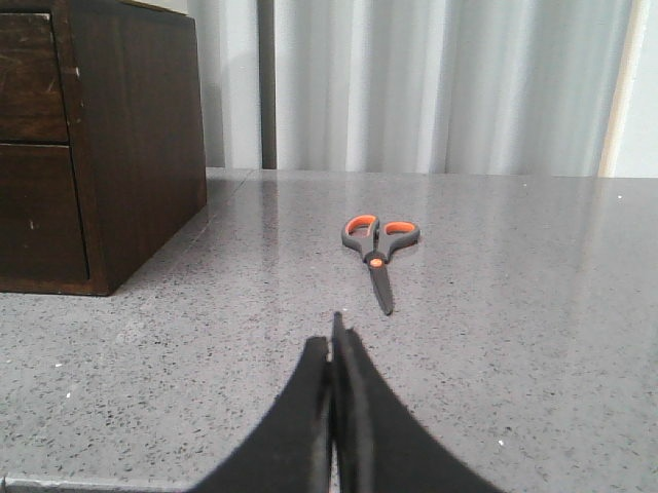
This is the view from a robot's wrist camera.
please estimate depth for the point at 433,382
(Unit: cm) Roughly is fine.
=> about 29 centimeters
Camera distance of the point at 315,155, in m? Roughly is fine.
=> about 0.80 meters
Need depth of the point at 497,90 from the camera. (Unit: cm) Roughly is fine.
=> about 77 centimeters
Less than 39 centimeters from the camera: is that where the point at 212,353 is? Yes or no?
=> yes
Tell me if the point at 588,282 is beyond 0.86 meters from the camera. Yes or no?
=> no
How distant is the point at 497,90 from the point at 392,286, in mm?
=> about 483 millimeters
